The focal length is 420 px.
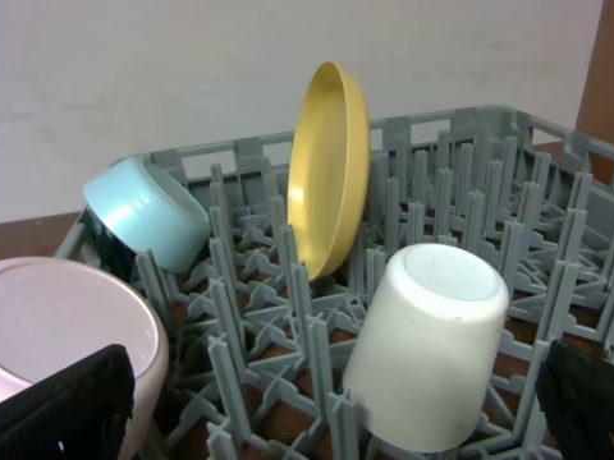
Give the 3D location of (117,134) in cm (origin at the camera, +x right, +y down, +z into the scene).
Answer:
(-25.0, -12.6, 55.9)

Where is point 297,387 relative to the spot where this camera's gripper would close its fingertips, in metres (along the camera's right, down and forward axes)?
(-0.011, 0.074, 0.190)

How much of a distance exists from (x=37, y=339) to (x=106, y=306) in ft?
0.127

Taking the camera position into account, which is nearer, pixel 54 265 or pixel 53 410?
pixel 53 410

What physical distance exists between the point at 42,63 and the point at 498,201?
1.812 feet

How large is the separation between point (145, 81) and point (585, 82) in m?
0.648

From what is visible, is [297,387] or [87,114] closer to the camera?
[297,387]

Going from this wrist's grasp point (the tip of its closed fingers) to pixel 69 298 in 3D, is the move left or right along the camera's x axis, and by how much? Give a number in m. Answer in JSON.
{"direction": "left", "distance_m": 0.119}

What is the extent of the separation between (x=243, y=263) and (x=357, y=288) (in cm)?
12.1

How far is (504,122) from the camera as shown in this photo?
50.8cm

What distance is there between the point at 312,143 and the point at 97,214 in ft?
0.682

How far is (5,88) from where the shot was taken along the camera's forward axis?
51.5 cm

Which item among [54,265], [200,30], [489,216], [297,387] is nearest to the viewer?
[54,265]

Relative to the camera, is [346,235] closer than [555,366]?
No

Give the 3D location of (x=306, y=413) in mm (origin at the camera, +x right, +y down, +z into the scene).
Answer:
(0, 118, 267)

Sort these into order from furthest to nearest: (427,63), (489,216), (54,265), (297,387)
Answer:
(427,63), (489,216), (297,387), (54,265)

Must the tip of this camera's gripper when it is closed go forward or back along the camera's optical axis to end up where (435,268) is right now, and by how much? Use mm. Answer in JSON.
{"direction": "forward", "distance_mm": 93}

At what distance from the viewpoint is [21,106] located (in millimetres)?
527

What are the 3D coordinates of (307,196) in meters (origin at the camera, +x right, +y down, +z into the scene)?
(0.002, -0.035, 0.424)

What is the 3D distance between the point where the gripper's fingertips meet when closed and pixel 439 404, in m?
0.115

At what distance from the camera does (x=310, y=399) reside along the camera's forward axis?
0.276 meters

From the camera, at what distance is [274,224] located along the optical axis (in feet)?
1.421

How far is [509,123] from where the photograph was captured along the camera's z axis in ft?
1.642

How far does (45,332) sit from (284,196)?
32.3 centimetres

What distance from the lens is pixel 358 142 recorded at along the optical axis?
0.269 metres

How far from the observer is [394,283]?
184 millimetres

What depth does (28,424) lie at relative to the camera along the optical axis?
0.067m
